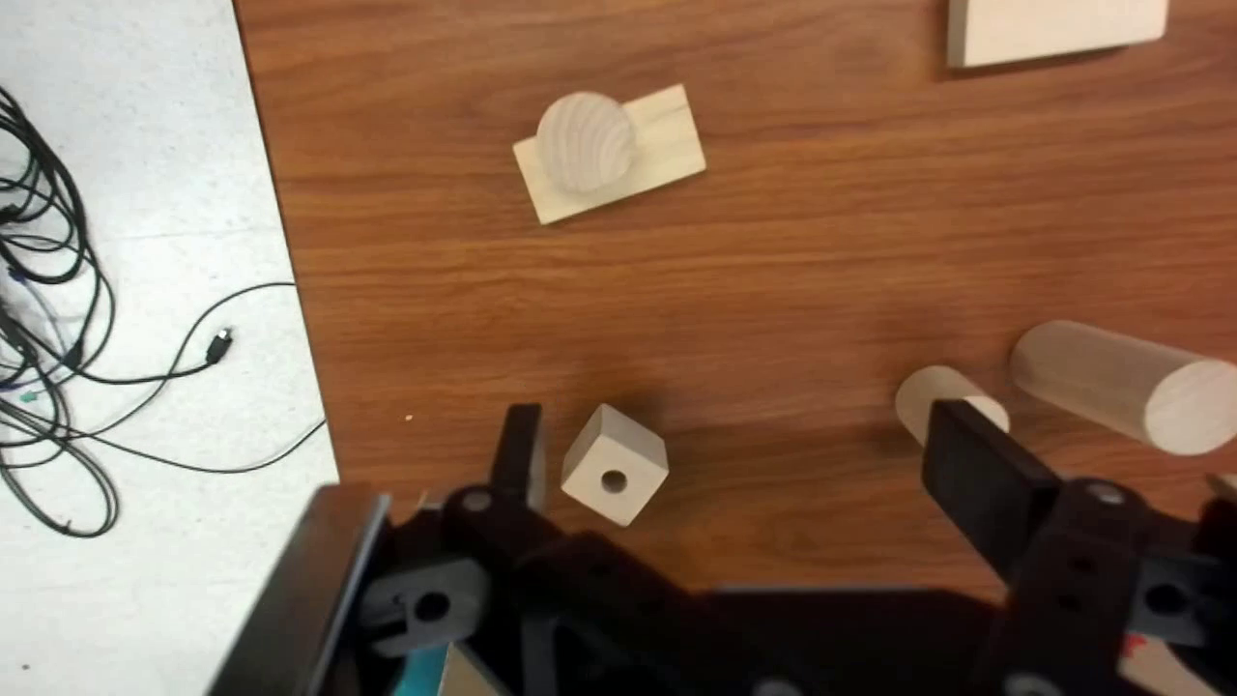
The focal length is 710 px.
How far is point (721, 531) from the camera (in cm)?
29.4
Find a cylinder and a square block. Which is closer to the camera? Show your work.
Cylinder: pixel (1153, 390), depth ~ 19.6 cm
Square block: pixel (616, 467), depth ~ 25.1 cm
Depths: 19.6 < 25.1
Answer: cylinder
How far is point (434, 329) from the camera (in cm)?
27.2
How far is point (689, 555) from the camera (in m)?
0.299
